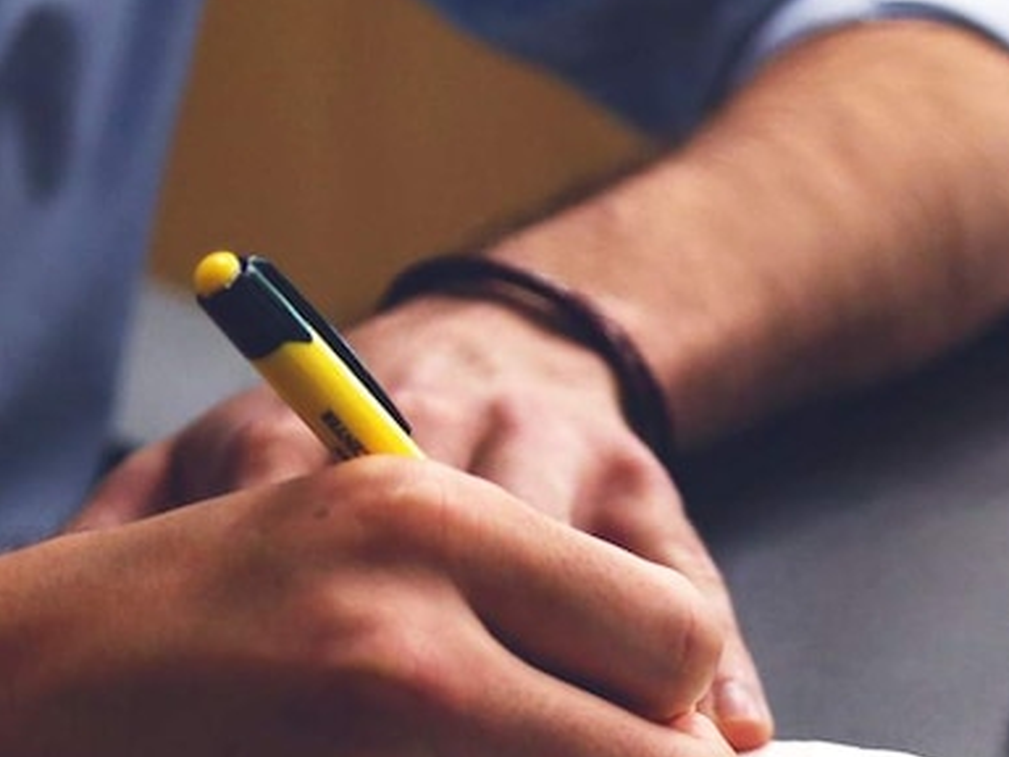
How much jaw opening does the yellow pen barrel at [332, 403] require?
1.2 cm
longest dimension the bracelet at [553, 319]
6.6 cm
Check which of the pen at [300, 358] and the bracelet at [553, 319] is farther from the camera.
the bracelet
